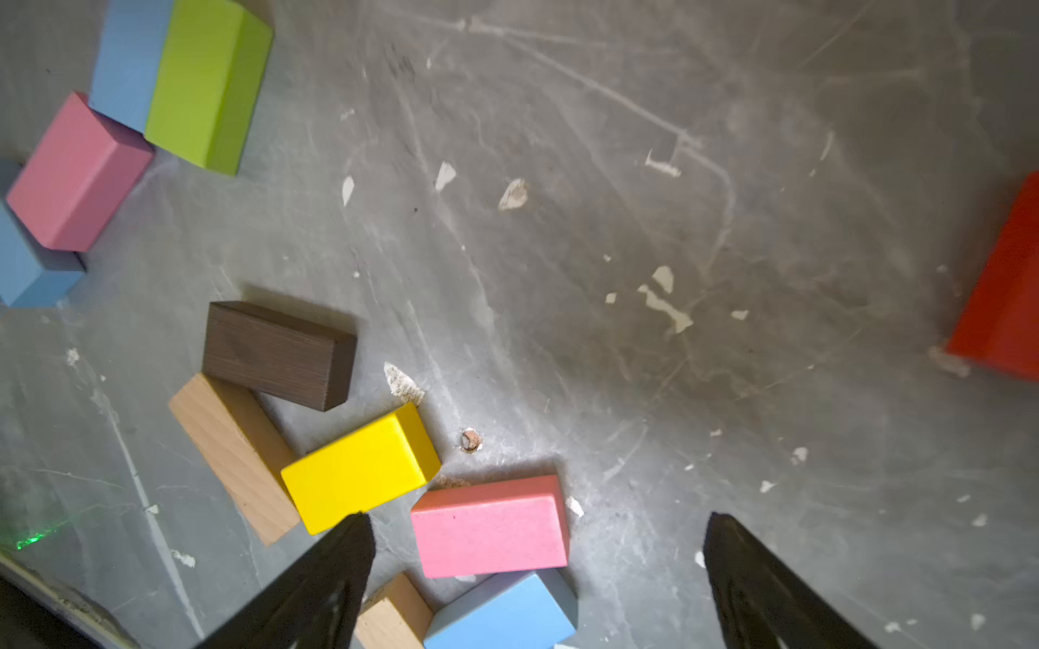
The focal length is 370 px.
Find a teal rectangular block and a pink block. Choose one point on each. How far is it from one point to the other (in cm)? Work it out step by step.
Teal rectangular block: pixel (517, 611), depth ≈ 14.9 cm
Pink block: pixel (485, 528), depth ≈ 14.8 cm
Difference across the image ≈ 3.5 cm
Depth difference = 14.9 - 14.8 = 0.1 cm
Total distance = √(difference across the image² + depth difference²) = √(3.5² + 0.1²) = 3.5 cm
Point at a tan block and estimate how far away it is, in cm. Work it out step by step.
Location: (218, 411)
Edge pixels: (194, 376), (297, 524)
Size in pixels = √((297 - 194)² + (524 - 376)²) = 180 px
Actual size ≈ 7.6 cm
Depth = focal length × actual size / size in pixels = 370 × 7.6 / 180 = 15.6 cm
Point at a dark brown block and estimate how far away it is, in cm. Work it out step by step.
Location: (272, 352)
Edge pixels: (206, 334), (350, 376)
Size in pixels = √((350 - 206)² + (376 - 334)²) = 150 px
Actual size ≈ 6.3 cm
Depth = focal length × actual size / size in pixels = 370 × 6.3 / 150 = 15.5 cm
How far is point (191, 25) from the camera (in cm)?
14.3
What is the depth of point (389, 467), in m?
0.150
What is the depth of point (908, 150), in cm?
12.8
